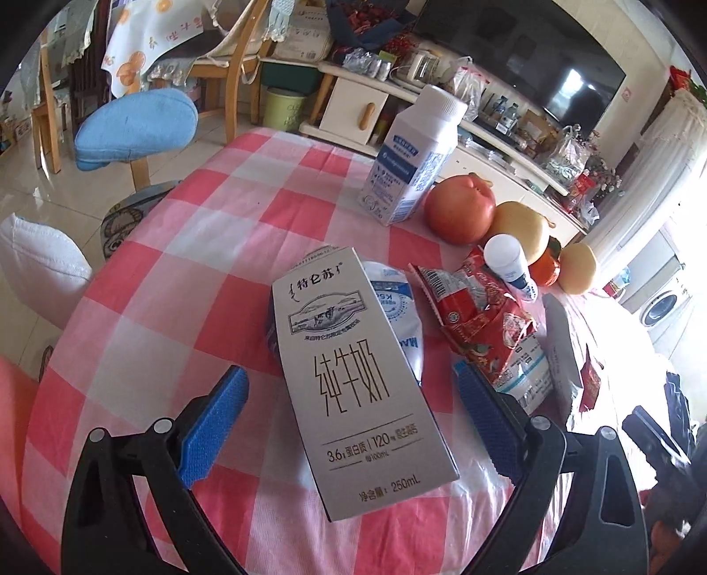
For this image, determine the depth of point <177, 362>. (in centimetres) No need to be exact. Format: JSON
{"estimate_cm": 12}
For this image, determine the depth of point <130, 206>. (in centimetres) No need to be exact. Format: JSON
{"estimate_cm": 39}
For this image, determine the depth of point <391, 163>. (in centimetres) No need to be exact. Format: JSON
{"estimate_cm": 22}
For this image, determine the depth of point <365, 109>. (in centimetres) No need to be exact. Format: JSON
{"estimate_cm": 104}
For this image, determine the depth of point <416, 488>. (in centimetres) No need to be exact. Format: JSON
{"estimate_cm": 8}
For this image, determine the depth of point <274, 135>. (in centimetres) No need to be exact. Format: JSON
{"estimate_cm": 31}
